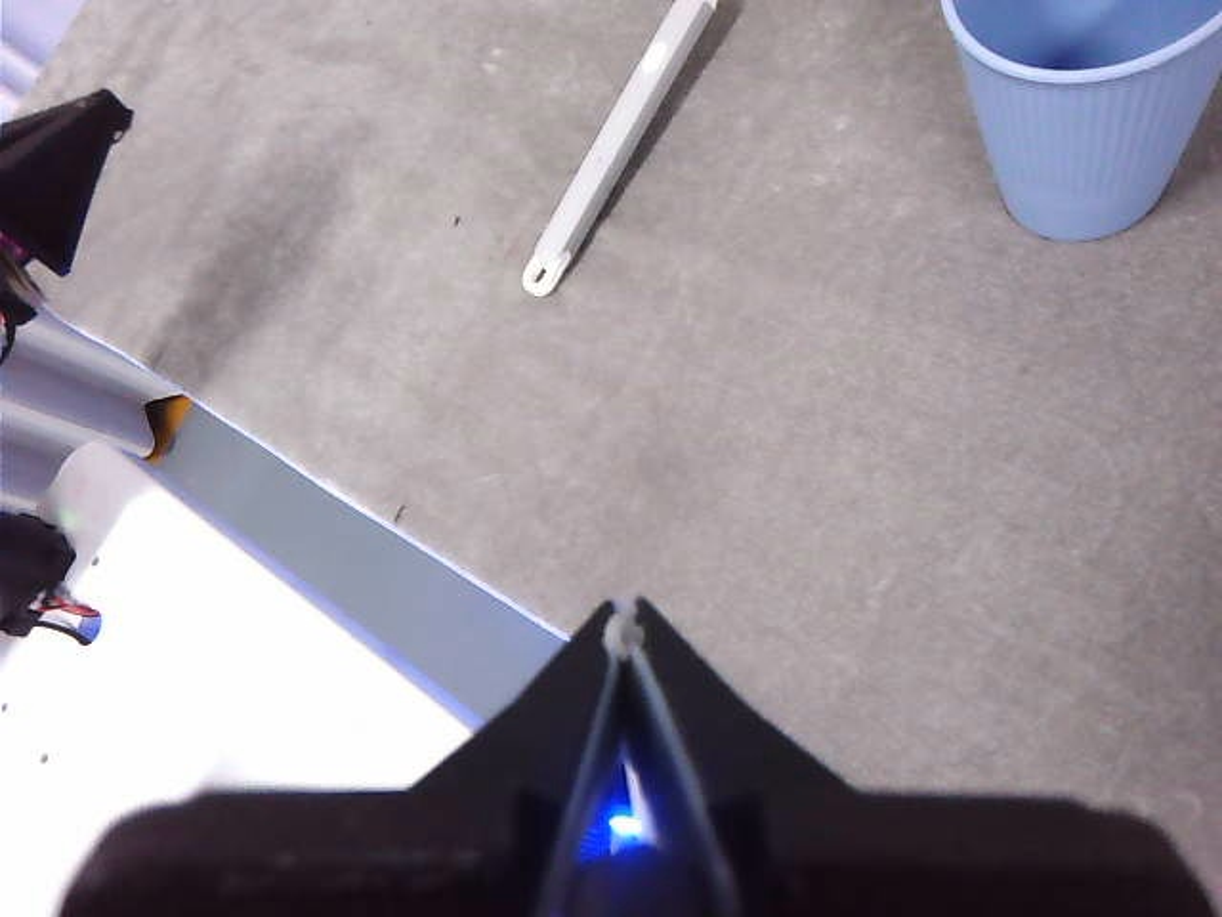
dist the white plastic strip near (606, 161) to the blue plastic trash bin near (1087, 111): 22.0 cm
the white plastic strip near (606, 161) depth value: 40.2 cm
